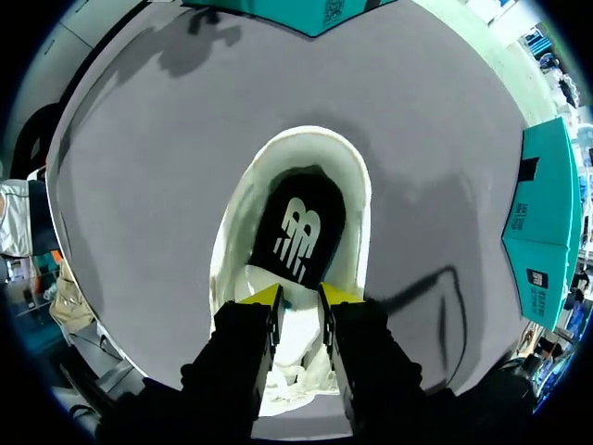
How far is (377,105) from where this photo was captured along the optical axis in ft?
0.594

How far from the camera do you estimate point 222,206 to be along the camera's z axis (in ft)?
0.597

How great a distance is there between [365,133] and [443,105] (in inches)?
5.48

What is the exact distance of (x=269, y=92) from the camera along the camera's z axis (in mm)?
180

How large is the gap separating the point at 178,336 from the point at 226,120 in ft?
0.893

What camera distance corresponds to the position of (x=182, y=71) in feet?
0.586

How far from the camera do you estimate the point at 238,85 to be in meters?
0.180

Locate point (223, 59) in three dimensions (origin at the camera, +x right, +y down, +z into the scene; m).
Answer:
(-0.098, -0.196, 0.179)

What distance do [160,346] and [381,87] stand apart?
0.457m

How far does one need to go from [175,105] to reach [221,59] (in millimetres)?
83

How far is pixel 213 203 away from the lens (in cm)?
18.2

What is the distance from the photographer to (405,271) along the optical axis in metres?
0.184

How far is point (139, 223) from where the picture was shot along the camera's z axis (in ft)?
0.595

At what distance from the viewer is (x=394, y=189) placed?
0.598ft

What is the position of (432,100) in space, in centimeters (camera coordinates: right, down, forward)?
(17.0, -14.6, 18.1)

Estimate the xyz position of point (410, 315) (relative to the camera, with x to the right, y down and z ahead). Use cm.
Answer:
(13.0, 12.2, 18.5)

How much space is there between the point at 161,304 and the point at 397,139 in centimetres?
34.0

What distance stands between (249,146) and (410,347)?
0.312 metres
